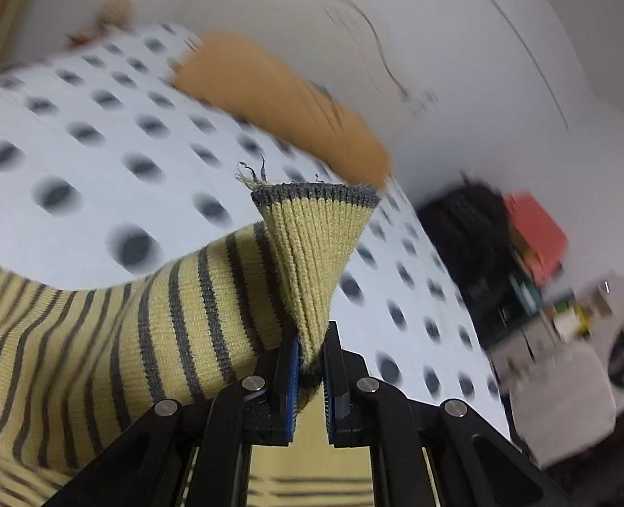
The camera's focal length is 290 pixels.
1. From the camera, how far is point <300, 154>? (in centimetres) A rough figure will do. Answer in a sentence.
Point <300, 154> is at a depth of 85 centimetres.
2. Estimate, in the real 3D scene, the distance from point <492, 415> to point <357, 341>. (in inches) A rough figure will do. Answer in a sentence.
The vector from point <492, 415> to point <357, 341> has a length of 18 inches.
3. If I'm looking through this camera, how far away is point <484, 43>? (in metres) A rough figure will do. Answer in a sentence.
Point <484, 43> lies at roughly 1.25 metres from the camera.
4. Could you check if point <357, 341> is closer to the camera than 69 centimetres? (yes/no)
yes
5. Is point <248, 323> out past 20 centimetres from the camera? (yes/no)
no
